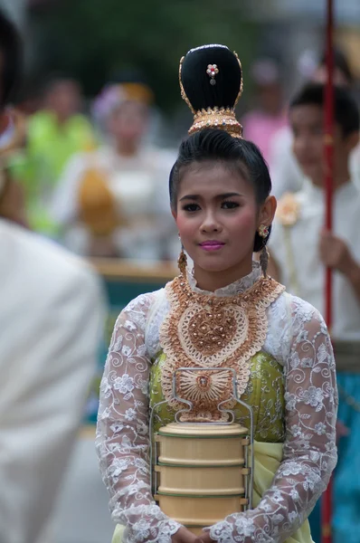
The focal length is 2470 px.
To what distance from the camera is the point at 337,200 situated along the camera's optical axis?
9331mm

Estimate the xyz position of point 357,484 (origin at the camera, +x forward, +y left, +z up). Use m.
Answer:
(8.66, -0.62, -0.75)

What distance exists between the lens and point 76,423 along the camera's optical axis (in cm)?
498

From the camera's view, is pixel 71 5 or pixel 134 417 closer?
pixel 134 417

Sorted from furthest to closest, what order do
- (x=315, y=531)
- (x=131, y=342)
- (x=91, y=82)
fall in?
(x=91, y=82) > (x=315, y=531) > (x=131, y=342)

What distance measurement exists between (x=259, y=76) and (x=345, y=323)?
16.1 meters

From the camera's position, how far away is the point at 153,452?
548cm

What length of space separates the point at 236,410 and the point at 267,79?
18735 millimetres

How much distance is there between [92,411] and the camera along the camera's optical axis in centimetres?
1499

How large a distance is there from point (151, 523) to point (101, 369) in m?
9.77

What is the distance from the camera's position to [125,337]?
565 cm

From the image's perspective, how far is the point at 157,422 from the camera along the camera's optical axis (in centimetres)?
556

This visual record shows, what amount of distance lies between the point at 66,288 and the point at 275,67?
2156 centimetres

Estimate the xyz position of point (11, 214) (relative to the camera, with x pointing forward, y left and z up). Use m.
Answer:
(8.24, 0.56, 0.19)

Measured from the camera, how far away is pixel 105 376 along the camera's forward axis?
5.66 meters

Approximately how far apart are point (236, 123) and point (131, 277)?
34.0 feet

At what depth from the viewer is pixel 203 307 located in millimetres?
5638

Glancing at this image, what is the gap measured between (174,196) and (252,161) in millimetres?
238

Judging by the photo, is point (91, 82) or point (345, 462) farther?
point (91, 82)

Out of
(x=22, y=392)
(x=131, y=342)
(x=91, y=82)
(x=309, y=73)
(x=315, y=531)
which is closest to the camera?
(x=22, y=392)

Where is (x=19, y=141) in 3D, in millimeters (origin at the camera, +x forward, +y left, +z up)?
(6372, 415, 335)

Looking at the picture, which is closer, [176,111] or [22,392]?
[22,392]

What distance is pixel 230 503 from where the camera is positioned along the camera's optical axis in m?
5.27
